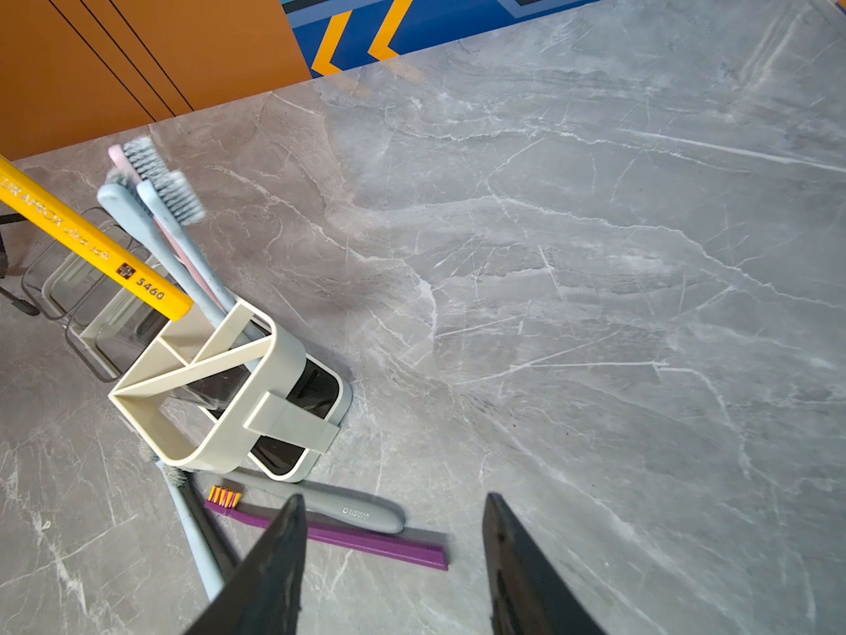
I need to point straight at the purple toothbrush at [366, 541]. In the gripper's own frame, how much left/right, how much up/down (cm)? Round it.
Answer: Left by 2 cm; down by 14 cm
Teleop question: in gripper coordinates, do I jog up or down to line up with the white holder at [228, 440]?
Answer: Down
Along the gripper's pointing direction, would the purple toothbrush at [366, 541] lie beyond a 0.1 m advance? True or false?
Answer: False
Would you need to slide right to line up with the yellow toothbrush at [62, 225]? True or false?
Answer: False
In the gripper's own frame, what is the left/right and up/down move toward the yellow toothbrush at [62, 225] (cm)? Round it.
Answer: Left by 13 cm; up by 5 cm
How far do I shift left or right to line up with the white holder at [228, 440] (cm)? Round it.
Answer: Left by 8 cm
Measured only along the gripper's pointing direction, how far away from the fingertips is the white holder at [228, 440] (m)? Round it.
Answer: Approximately 0.07 m
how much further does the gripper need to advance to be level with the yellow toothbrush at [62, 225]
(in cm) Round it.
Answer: Approximately 8 cm
